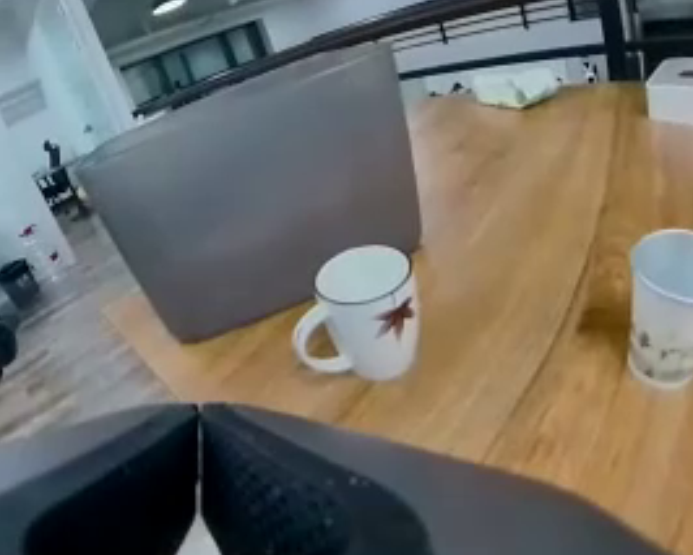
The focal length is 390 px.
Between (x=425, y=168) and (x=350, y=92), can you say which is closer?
(x=350, y=92)

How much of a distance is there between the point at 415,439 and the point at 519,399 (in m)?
0.082

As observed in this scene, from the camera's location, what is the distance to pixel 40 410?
138.9 centimetres

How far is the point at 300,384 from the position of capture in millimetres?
363

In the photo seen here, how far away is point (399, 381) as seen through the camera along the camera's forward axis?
0.346m

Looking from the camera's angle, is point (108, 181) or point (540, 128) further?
point (540, 128)

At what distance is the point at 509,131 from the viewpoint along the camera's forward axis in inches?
28.36

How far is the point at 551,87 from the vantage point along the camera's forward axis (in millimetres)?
771

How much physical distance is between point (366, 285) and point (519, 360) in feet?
0.458

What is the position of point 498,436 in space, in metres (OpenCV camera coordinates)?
(0.110, 0.111, 0.286)

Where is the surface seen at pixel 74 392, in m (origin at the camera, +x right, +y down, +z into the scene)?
(-1.170, 0.577, 1.477)

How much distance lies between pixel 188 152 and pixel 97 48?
3.303 metres

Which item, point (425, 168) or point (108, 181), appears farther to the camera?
point (425, 168)

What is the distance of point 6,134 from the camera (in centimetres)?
208.5

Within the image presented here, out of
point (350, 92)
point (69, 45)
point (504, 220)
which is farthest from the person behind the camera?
point (69, 45)

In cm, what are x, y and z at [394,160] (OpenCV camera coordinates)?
(5.4, -12.0, 41.5)

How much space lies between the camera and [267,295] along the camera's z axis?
427 mm

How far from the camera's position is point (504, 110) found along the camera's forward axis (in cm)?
82.1

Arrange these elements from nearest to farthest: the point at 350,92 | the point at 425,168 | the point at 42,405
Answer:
the point at 350,92 < the point at 425,168 < the point at 42,405

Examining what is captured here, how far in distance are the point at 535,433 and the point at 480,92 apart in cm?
81.0

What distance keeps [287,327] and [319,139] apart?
0.200 meters

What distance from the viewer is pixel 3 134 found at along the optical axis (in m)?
2.068

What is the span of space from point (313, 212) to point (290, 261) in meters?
0.059
